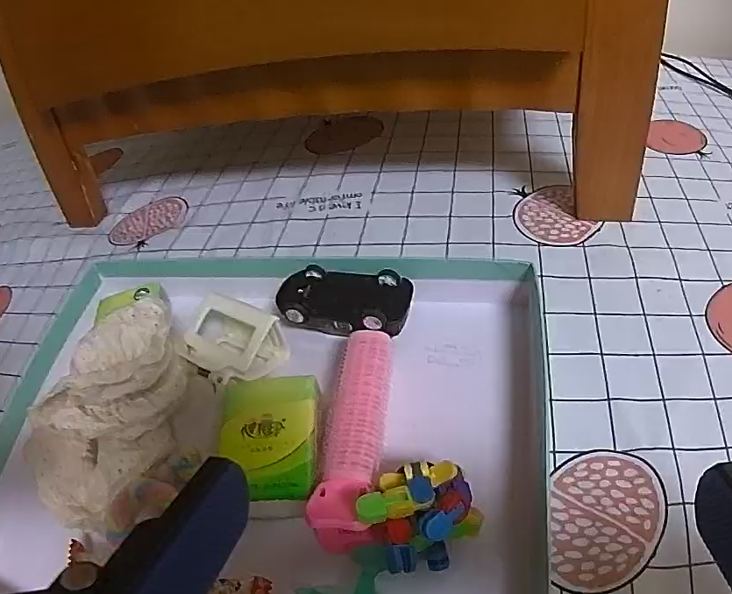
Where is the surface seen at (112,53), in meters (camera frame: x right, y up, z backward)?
(-0.176, 0.158, -0.305)

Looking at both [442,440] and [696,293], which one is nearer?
[442,440]

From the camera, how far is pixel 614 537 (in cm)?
19.3

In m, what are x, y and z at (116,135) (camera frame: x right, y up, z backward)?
(-0.195, 0.120, -0.366)

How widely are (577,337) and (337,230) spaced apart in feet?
0.587

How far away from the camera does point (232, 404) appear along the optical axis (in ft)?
0.816

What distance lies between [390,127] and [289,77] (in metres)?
0.175

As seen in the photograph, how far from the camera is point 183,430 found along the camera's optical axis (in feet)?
0.884

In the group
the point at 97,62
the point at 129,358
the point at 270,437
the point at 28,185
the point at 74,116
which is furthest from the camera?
the point at 28,185

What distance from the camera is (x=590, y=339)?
270 mm

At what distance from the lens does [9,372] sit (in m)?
0.329

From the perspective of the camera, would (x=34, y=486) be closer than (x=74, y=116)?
Yes

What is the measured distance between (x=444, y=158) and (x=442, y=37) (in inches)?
6.18

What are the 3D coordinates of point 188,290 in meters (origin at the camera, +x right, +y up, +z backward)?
(-0.117, 0.004, -0.339)

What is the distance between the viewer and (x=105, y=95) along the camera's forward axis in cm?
33.9

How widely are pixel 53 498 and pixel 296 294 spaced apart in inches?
6.95

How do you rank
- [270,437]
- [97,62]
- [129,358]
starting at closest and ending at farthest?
[270,437]
[129,358]
[97,62]

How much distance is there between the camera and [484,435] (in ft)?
0.786

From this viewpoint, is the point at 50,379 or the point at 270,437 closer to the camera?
the point at 270,437

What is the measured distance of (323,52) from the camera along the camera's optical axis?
28.3 centimetres

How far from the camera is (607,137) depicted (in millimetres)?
292

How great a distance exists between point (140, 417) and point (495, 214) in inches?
10.14

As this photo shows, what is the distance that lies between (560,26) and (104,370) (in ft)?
0.997
